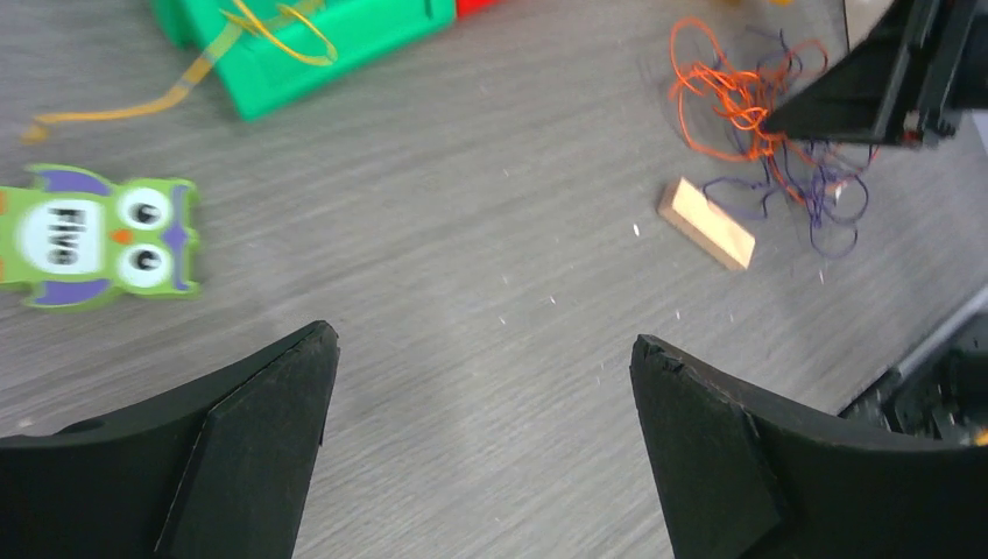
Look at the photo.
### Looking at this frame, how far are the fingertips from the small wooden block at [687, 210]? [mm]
Approximately 232 mm

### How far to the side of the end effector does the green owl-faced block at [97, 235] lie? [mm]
Left: 148 mm

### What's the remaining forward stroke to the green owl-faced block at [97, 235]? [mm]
Approximately 54 mm

